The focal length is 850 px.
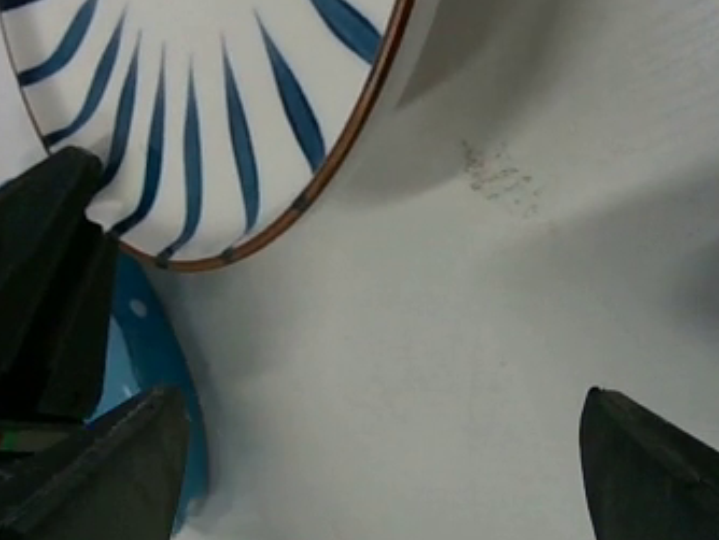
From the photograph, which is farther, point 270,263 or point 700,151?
point 270,263

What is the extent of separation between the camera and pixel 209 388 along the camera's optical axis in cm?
35.1

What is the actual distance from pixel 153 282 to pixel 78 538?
26.2 centimetres

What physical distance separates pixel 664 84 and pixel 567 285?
4.9 cm

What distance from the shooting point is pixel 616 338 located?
174mm

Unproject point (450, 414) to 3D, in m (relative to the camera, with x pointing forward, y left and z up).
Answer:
(0.228, -0.025, -0.039)

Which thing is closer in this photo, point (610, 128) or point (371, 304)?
point (610, 128)

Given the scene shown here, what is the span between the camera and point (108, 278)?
25.0 centimetres

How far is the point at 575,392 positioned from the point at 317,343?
0.102 meters

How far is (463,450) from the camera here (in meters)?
0.229

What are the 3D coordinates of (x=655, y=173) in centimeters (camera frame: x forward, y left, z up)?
(15.5, -5.4, 1.8)

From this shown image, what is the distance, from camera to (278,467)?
0.326 m

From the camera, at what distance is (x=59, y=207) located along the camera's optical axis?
0.231 m

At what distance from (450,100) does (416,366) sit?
7.8 centimetres

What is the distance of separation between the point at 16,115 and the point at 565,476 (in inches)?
13.31

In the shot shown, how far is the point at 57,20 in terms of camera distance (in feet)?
0.827

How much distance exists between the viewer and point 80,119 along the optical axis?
24.8 centimetres

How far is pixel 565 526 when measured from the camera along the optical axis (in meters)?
0.207

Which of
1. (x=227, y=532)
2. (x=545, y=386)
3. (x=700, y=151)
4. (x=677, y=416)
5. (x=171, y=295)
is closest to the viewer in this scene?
(x=700, y=151)

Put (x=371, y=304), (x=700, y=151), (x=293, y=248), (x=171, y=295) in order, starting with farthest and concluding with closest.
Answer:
(x=171, y=295) > (x=293, y=248) > (x=371, y=304) > (x=700, y=151)

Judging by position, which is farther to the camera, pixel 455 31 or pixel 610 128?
pixel 455 31

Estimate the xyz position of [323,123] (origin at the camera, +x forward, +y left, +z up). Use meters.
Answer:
(0.163, 0.007, 0.028)

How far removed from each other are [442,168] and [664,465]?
0.349 ft
